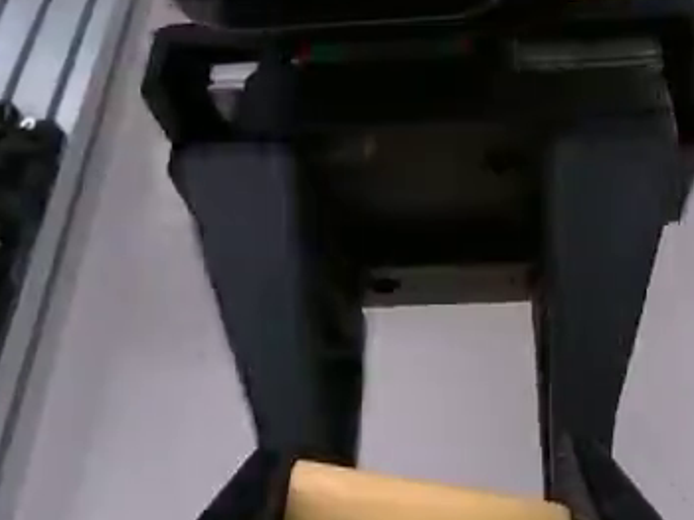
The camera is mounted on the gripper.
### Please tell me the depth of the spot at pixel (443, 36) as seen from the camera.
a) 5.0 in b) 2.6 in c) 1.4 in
a

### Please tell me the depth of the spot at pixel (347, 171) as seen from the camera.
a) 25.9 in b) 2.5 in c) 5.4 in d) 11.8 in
c

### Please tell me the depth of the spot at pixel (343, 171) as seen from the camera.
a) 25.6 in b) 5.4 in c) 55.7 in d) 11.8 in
b

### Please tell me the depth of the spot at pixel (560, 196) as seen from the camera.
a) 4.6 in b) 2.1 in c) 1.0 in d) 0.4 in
a

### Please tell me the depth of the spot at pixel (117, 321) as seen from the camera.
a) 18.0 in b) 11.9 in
a

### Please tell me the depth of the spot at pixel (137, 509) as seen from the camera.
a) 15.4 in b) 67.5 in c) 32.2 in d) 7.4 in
a

